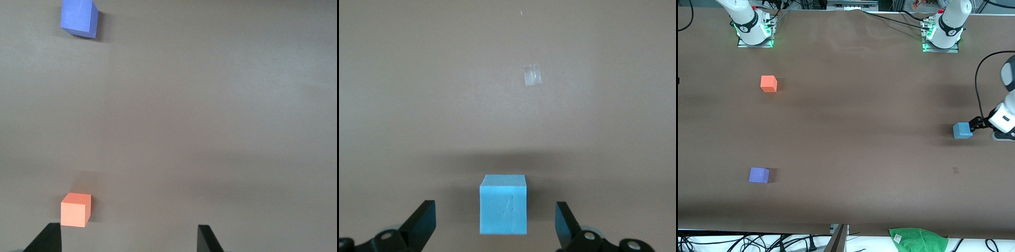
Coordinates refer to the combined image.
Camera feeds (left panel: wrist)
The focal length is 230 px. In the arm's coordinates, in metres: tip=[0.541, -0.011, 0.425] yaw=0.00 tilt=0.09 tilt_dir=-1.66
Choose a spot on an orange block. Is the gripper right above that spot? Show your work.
Orange block: at (76, 210)
Spot straight below the gripper: (141, 133)
Gap right in the image ≈ -0.161 m
Gap up in the image ≈ -0.179 m
Image right, in the arm's axes = (cos(yaw), sin(yaw)) = (cos(0.00), sin(0.00)) = (1.000, 0.000)
Image up, in the arm's axes = (-sin(yaw), cos(yaw)) = (0.000, 1.000)
Move = gap right · image right + gap up · image up = -0.161 · (1.000, 0.000) + (-0.179) · (0.000, 1.000) = (-0.161, -0.179) m
Target = tip + move = (0.541, -0.011) + (-0.161, -0.179) = (0.380, -0.190) m
Length of the move = √((-0.161)² + (-0.179)²) = 0.241 m
Lined up (within 0.02 m)? 0.241 ≥ 0.02, so no
